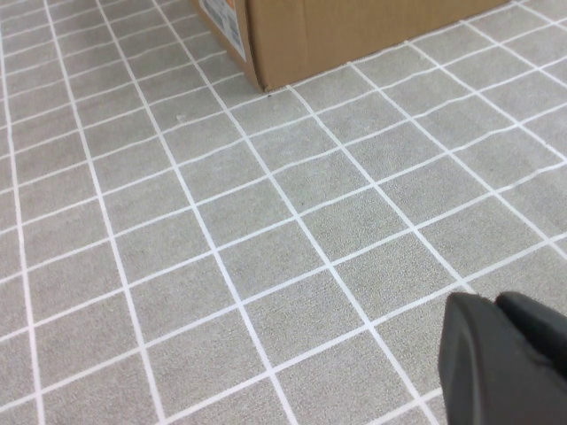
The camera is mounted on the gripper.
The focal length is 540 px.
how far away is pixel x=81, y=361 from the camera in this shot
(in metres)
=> Roughly 0.234 metres from the viewpoint.
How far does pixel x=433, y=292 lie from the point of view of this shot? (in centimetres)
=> Its depth is about 24.3 centimetres.
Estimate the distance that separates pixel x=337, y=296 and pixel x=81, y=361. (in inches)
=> About 4.6 inches apart.
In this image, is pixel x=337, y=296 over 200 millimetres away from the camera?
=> Yes.
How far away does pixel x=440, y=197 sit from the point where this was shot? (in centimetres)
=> I'd estimate 28.1 centimetres.
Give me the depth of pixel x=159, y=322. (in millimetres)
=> About 242 millimetres from the camera.
